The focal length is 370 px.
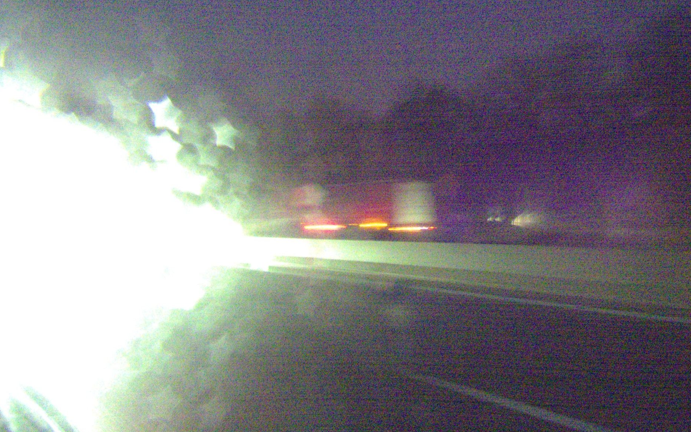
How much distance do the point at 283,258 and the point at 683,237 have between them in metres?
10.3

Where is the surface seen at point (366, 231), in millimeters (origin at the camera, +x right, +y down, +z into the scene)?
(629, 447, 11213)

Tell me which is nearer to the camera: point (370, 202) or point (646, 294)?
point (646, 294)

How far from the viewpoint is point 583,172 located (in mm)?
32504

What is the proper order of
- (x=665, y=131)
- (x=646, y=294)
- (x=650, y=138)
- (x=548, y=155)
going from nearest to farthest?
(x=646, y=294) < (x=665, y=131) < (x=650, y=138) < (x=548, y=155)

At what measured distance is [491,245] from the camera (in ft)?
27.6

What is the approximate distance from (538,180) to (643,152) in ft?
26.2

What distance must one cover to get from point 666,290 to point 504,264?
2.65m

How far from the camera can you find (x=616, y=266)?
22.6ft

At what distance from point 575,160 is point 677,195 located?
7972 millimetres

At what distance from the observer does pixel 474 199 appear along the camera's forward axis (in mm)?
37434

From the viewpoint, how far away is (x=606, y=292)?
683 centimetres

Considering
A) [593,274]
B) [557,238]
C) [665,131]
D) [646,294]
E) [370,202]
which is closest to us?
[646,294]

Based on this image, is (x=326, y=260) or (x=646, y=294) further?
(x=326, y=260)

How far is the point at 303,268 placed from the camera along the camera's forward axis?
11.8 meters

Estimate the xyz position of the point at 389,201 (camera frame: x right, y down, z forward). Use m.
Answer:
(2.91, -0.94, 24.63)

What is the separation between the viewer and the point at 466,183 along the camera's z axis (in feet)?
133

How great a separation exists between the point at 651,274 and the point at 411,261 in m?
4.73

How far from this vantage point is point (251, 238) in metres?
14.5

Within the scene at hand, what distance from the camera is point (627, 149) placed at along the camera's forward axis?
107 feet

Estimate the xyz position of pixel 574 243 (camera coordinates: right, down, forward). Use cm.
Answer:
(456, 53, 752)

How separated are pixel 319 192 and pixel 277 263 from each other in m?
16.3

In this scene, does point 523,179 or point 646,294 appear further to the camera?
point 523,179
